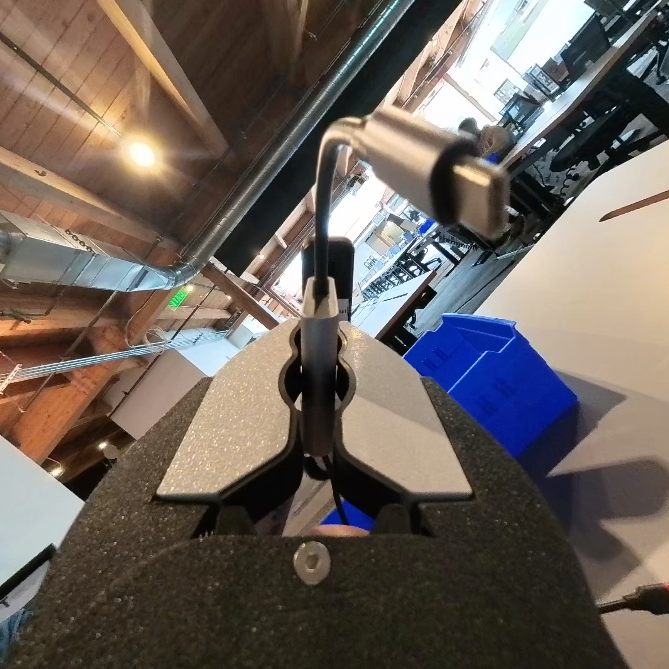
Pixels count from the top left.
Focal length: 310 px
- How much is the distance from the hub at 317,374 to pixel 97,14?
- 3.23 m
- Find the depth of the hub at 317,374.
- 0.10 m
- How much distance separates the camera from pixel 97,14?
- 2.02 m
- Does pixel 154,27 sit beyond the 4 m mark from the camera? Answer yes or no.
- No
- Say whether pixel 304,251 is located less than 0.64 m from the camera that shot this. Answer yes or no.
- Yes
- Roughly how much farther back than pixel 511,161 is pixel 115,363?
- 2.02 m
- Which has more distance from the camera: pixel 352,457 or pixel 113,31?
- Pixel 113,31
